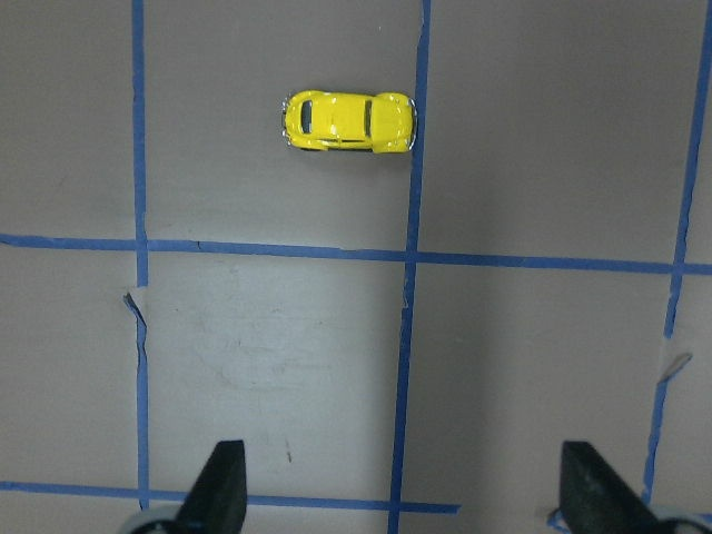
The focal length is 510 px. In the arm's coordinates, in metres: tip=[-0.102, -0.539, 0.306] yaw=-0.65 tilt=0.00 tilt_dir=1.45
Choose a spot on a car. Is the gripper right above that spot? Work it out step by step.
Car: at (319, 119)
Going straight down, the gripper lands at: (373, 297)
Error right in the picture ≈ -0.045 m
Error up in the picture ≈ 0.153 m
Picture right, in the arm's axes = (cos(yaw), sin(yaw)) = (cos(-0.65), sin(-0.65)) = (0.796, -0.605)
Picture up, in the arm's axes = (-sin(yaw), cos(yaw)) = (0.605, 0.796)
Move = error right · picture right + error up · picture up = -0.045 · (0.796, -0.605) + 0.153 · (0.605, 0.796) = (0.057, 0.149) m
Target = tip + move = (-0.102, -0.539) + (0.057, 0.149) = (-0.045, -0.390) m
Length of the move = √(0.057² + 0.149²) = 0.160 m
Lined up (within 0.02 m)? 0.160 ≥ 0.02, so no
